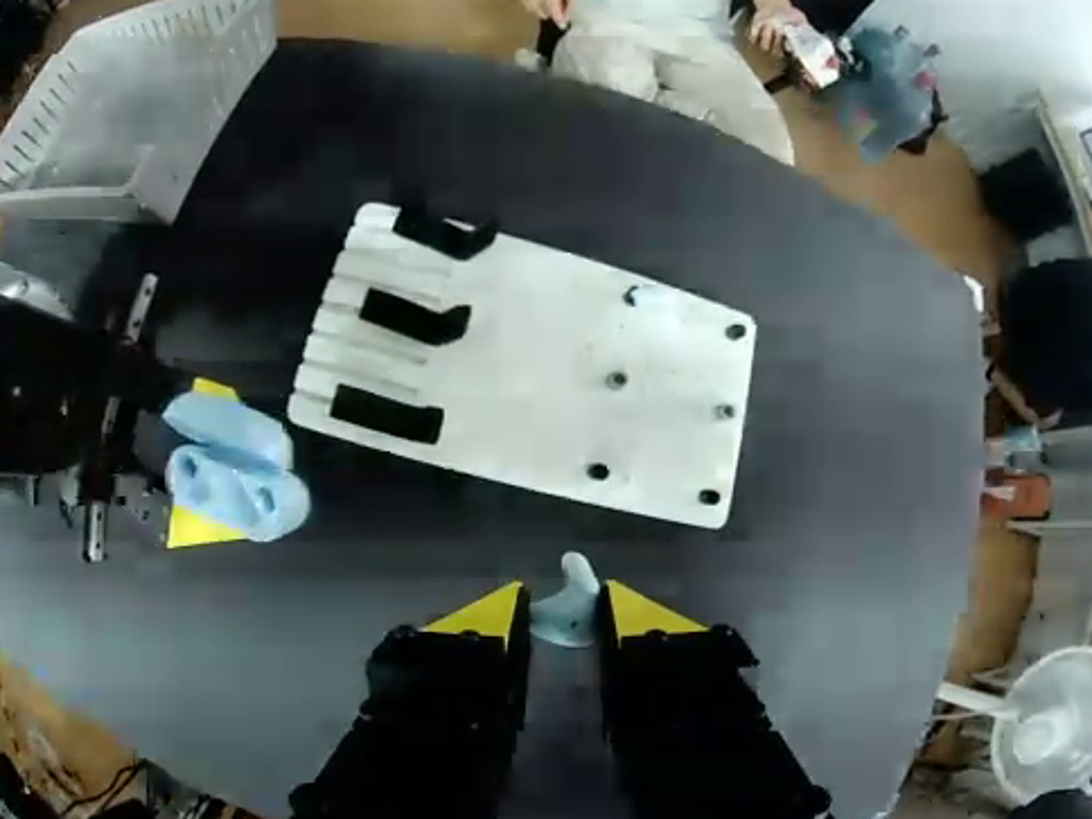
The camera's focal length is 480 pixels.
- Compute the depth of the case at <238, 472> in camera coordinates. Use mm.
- 124 millimetres
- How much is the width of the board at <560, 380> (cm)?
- 15.9 centimetres
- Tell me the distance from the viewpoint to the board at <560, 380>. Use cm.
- 30.3 centimetres
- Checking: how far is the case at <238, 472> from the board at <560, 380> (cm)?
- 20.8 centimetres
